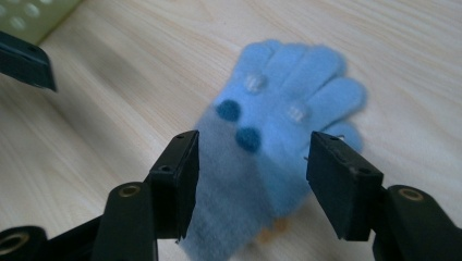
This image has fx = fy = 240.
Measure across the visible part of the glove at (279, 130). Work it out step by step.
Real size ≈ 11.4 cm
Endpoints: (267, 226), (290, 43)
Apparent size = sqrt((290 - 267)^2 + (226 - 43)^2) = 184 px
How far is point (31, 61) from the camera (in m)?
0.122
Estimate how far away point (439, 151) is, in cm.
12.4
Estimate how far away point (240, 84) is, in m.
0.139
